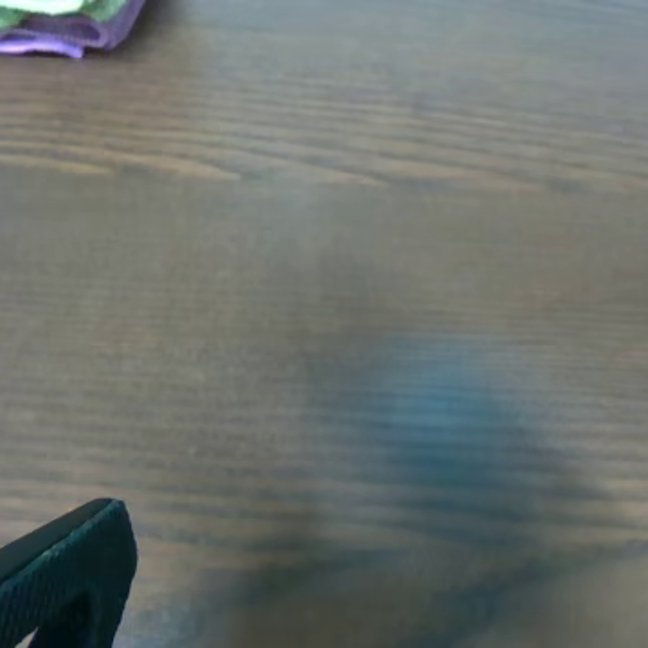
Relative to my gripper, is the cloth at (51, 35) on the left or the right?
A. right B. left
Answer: B.
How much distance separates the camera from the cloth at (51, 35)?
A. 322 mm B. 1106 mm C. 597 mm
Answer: A.
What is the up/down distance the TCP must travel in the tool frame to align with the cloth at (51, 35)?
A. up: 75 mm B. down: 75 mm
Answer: A.
